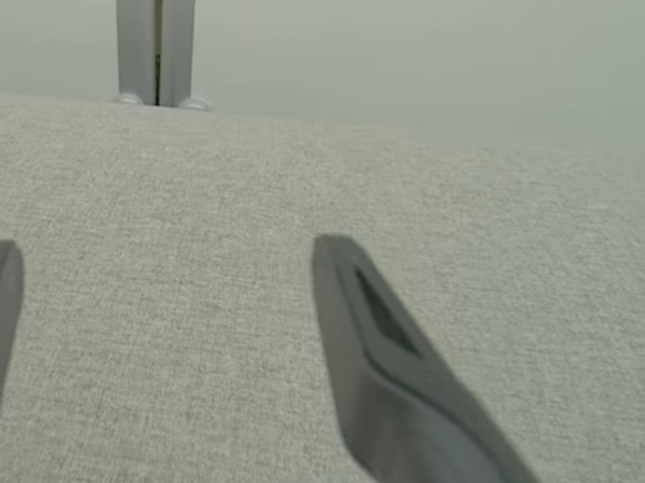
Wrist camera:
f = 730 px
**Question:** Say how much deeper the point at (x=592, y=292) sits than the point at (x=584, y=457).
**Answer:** 2.7 inches.

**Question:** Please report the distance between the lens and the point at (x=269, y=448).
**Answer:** 8.6 inches.

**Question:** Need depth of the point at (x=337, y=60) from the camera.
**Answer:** 27.8 inches.

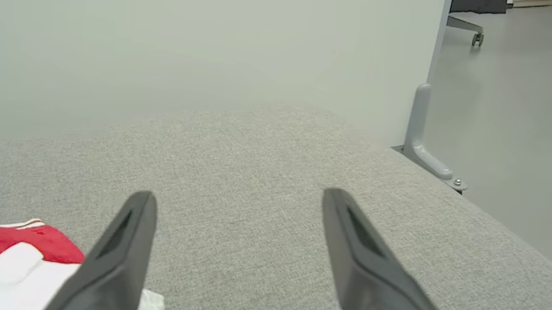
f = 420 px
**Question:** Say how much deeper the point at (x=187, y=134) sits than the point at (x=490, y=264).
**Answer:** 5.7 inches.

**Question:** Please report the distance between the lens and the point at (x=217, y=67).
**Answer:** 32.9 inches.

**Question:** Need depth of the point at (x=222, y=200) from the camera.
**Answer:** 13.7 inches.

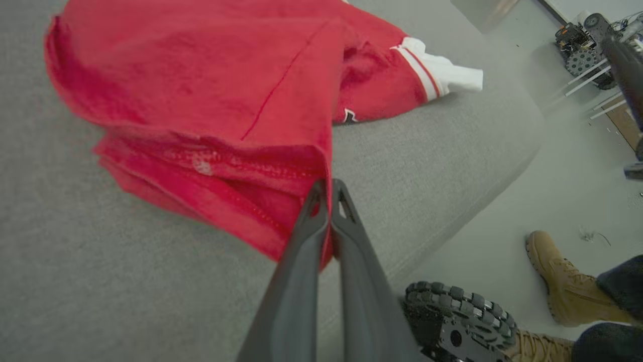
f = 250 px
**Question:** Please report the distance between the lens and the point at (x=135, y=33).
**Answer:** 6.3 inches.

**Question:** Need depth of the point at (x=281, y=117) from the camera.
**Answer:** 6.3 inches.

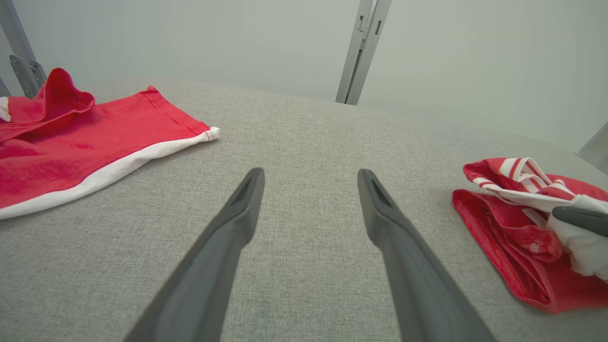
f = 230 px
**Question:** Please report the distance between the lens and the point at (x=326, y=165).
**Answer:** 10.9 inches.

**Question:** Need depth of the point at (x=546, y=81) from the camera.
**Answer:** 28.4 inches.

